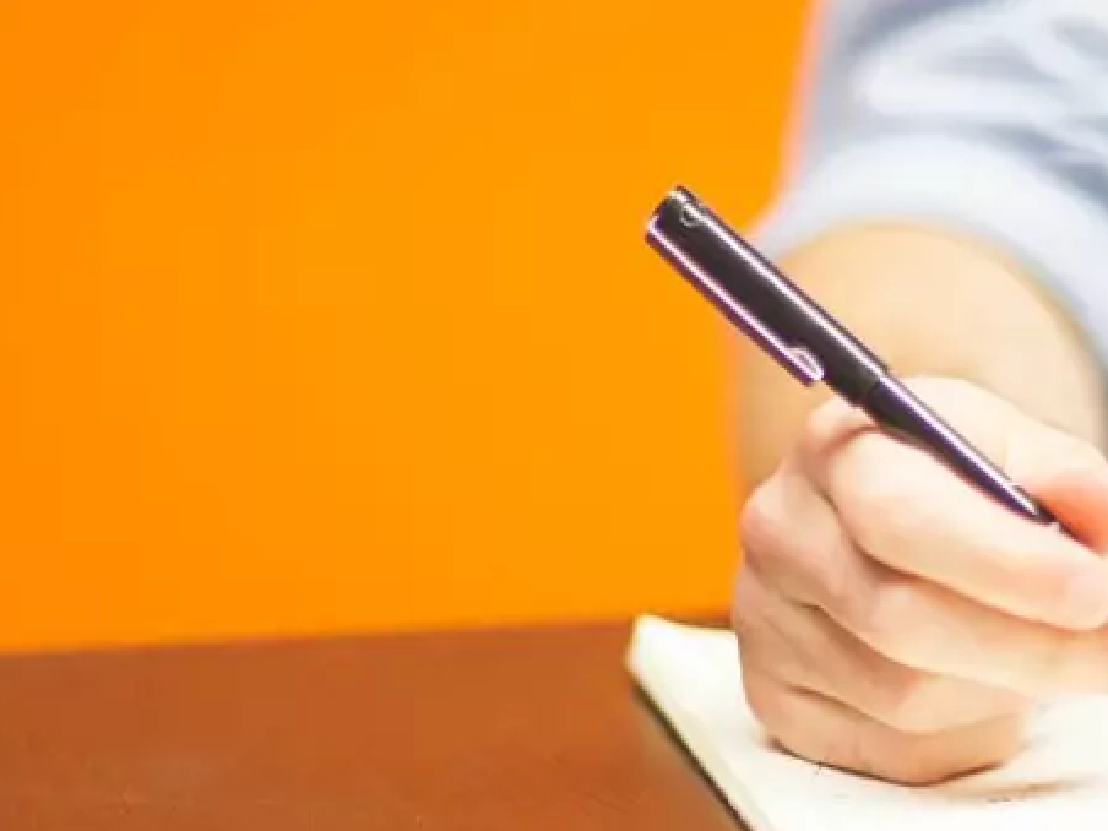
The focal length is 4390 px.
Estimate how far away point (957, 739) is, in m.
0.801
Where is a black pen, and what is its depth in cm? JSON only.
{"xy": [866, 383], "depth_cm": 80.7}
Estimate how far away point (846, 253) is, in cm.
105.2
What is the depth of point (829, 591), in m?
0.802
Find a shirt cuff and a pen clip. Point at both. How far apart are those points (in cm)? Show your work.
Shirt cuff: at (1016, 229), depth ≈ 106.6 cm
Pen clip: at (714, 288), depth ≈ 83.1 cm
Difference in the image plane ≈ 7.8 cm
Depth difference = 106.6 - 83.1 = 23.5 cm
Total distance = √(difference in the image plane² + depth difference²) = √(7.8² + 23.5²) = 24.8 cm
